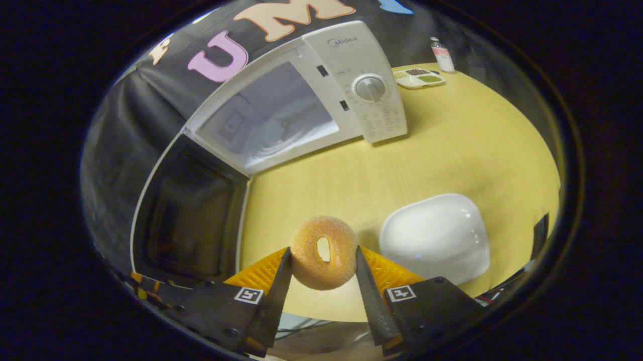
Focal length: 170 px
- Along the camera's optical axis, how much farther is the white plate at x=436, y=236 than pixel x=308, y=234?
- Approximately 3.0 centimetres.
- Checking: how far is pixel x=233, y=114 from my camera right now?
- Approximately 38.6 centimetres.
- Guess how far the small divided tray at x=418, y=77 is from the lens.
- Approximately 31.2 centimetres.
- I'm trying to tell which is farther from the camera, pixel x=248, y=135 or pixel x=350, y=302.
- Pixel x=248, y=135.
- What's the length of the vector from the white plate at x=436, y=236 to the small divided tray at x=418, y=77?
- Approximately 49.3 centimetres.
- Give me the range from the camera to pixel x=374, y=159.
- Approximately 27.8 centimetres.
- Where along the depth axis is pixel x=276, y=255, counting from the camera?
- Approximately 11.9 centimetres.
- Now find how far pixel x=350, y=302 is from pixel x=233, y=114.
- Approximately 57.9 centimetres.
